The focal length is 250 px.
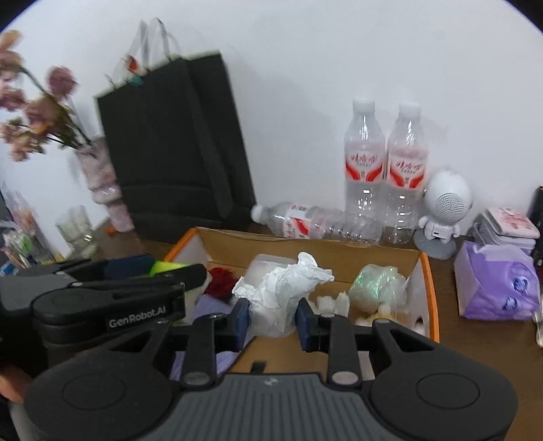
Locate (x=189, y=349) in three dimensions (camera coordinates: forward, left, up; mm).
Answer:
(70, 25, -32)

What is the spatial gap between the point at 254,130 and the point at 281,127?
0.166 feet

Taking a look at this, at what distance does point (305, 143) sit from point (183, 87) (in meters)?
0.215

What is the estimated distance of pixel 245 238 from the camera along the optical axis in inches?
13.89

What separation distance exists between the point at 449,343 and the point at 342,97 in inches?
14.57

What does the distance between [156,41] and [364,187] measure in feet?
1.538

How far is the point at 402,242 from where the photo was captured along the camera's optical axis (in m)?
0.384

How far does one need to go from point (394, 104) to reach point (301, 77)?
0.479ft

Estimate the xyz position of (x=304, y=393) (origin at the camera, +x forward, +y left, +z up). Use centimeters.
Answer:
(5.1, -0.8, -3.5)

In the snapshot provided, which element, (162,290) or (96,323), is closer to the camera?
(96,323)

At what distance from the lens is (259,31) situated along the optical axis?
28.7cm

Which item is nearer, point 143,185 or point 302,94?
point 302,94

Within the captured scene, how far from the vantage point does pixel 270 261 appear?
33.5 centimetres

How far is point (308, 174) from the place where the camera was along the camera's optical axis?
430 millimetres

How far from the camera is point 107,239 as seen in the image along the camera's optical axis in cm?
53.7

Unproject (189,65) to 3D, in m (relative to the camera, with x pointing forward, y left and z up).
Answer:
(0.270, 0.113, 0.246)

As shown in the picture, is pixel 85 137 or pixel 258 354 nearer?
pixel 258 354

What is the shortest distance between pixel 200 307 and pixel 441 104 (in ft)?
1.452

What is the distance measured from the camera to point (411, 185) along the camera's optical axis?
0.313m

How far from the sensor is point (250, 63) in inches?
12.92

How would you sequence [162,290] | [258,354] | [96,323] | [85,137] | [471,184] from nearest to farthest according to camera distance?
[96,323]
[162,290]
[258,354]
[471,184]
[85,137]

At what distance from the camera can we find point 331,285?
340mm

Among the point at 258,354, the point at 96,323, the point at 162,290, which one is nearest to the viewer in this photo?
the point at 96,323
